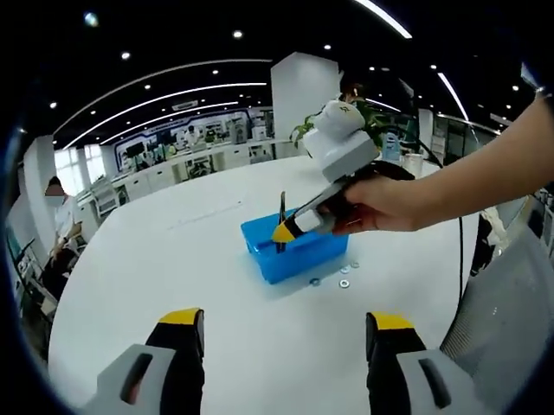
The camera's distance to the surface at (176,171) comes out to 2353 millimeters.
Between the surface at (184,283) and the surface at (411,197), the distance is 349 millimeters.
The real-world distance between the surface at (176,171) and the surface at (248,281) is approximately 2793 millimeters.
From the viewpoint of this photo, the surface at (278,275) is 261 millimeters away.
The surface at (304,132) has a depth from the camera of 672 millimeters.
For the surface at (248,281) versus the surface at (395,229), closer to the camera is the surface at (395,229).
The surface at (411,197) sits 145 millimeters from the camera.
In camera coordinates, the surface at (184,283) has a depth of 271 millimeters.
